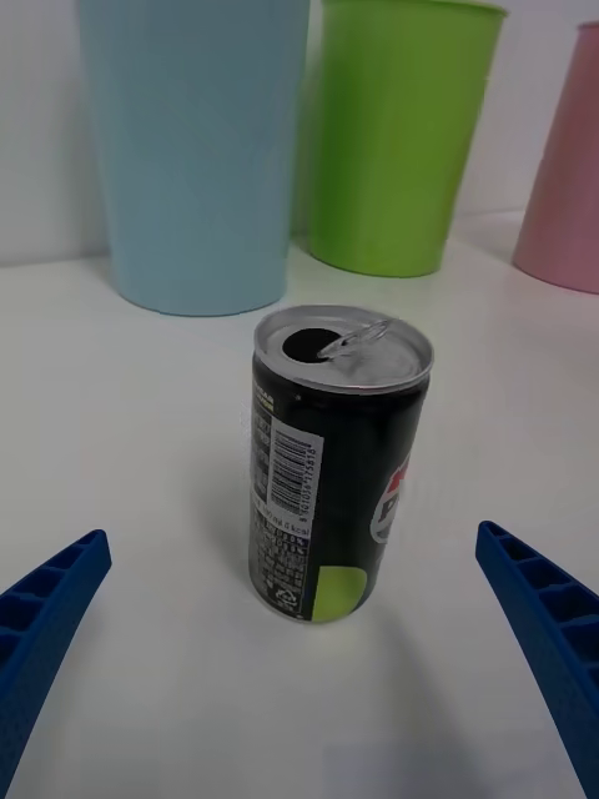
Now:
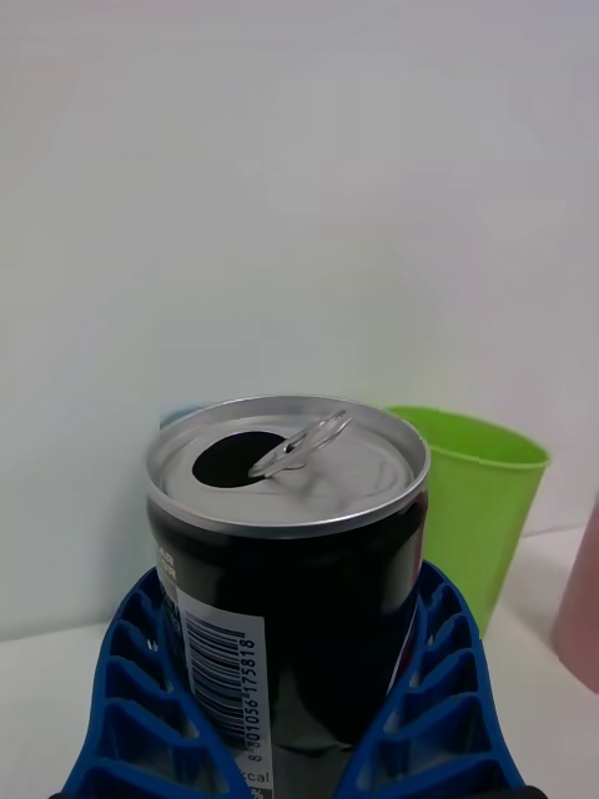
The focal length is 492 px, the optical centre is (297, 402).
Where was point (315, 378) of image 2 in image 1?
out of view
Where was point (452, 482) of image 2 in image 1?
[398, 39]
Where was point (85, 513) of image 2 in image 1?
[31, 129]
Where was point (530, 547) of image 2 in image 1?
[503, 217]
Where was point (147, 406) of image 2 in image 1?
out of view
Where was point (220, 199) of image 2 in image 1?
out of view
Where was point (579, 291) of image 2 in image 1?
out of view
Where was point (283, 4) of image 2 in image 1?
out of view
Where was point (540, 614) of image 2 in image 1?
[504, 248]
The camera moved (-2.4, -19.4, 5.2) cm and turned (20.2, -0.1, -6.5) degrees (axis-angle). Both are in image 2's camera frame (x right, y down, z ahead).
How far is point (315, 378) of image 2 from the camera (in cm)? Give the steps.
In image 1: out of view, so can't triangulate
Depth ≈ 48.6 cm
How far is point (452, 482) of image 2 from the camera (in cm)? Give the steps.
In image 1: (398, 39)
Lens distortion: small
With the camera's turn undone = (398, 39) rotated by (-20.2, 0.1, 6.5) degrees = (408, 269)
Parallax in y = 269 − 482 = -213 px
Pixels from centre = 269 − 402 = -133 px
Depth = (focal length × move down − pixels from centre × move ahead) / parallax = (492 × (-19.4) − (-133) × 5.2) / (-213) = (-9544.8 − (-691.6)) / (-213) = -8853.2 / (-213) = 41.6 cm
